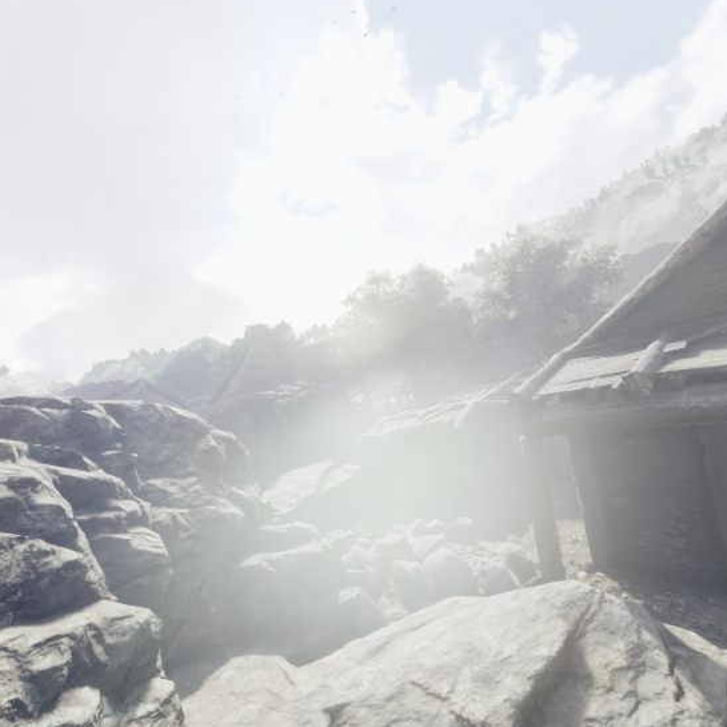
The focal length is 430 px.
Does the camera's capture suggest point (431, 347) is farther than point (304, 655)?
Yes

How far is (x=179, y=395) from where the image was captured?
49024 millimetres

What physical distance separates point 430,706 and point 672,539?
666 cm

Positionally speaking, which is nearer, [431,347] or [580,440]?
[580,440]

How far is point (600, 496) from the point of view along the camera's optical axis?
9615 mm

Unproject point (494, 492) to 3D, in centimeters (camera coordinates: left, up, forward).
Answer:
(-474, -472, 1545)

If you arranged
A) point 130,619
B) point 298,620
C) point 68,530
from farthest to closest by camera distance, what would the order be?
point 298,620, point 68,530, point 130,619

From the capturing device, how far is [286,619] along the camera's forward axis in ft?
24.8

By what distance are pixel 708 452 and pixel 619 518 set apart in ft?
8.41

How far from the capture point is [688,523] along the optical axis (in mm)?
8446

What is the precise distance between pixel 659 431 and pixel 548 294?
20.7 meters

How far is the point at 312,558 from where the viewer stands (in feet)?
27.4

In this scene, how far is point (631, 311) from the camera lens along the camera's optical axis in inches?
344

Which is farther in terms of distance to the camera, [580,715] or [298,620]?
[298,620]

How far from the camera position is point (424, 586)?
902 centimetres

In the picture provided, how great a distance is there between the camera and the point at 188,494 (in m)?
7.01

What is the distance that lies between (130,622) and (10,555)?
0.98 metres

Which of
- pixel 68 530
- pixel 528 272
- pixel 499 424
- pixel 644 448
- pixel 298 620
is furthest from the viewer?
pixel 528 272

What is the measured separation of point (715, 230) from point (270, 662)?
9970 millimetres

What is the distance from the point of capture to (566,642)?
5439 mm

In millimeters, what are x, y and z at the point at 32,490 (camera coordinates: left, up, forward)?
(2501, -962, 3197)

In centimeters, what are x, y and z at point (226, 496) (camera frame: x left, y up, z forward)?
(259, -252, 797)

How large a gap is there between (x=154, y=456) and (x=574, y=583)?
7.09 metres
